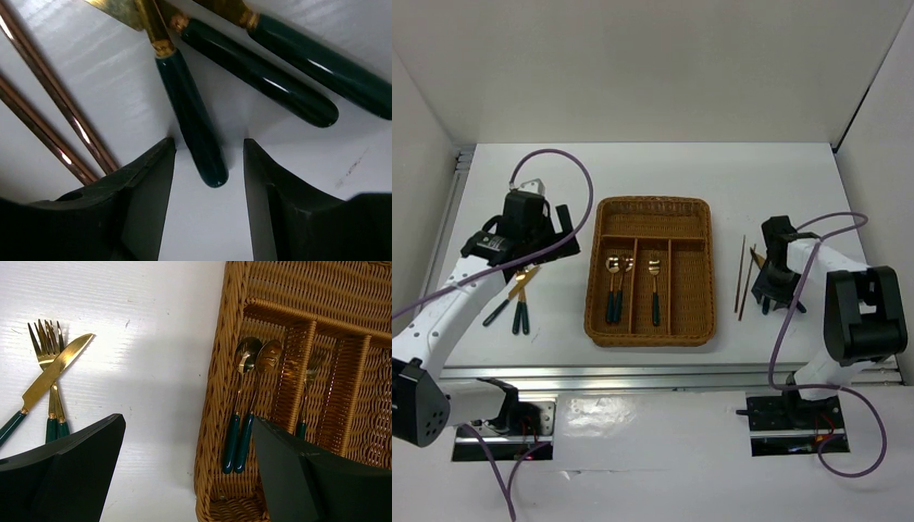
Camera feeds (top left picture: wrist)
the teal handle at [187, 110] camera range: 4.8 inches.
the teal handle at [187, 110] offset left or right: 0.3 inches left.
